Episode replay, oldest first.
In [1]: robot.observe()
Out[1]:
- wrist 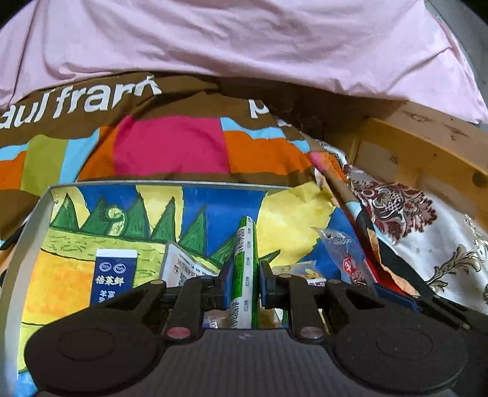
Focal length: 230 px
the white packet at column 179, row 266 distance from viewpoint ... 166 millimeters
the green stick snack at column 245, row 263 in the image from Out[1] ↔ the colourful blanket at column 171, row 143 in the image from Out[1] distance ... 195 millimeters
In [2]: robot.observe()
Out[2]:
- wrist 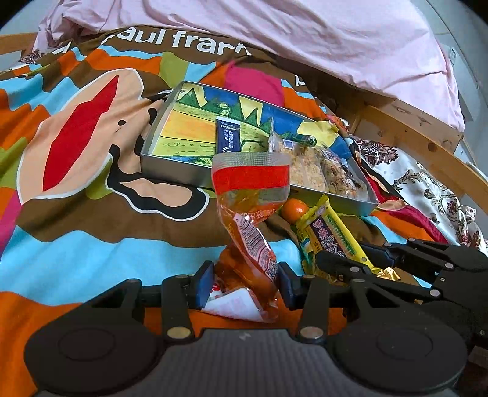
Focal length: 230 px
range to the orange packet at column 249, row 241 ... 123 millimeters
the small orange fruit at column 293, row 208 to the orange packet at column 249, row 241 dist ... 147 millimeters
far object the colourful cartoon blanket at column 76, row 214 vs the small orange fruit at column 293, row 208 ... the small orange fruit
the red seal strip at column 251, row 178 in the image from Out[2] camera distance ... 115 millimeters
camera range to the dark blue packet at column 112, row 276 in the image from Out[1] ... 172 millimeters
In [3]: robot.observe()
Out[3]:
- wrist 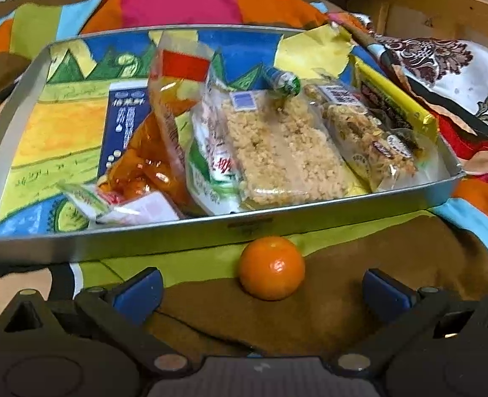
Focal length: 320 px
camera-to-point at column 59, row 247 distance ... 148 millimeters
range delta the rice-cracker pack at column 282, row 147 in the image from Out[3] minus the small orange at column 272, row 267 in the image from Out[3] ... 52 millimeters
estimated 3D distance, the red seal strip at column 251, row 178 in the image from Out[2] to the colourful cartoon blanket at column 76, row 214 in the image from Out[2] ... 153 millimeters
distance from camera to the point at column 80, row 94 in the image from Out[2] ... 253 millimeters
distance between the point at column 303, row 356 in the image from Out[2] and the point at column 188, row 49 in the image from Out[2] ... 569 millimeters
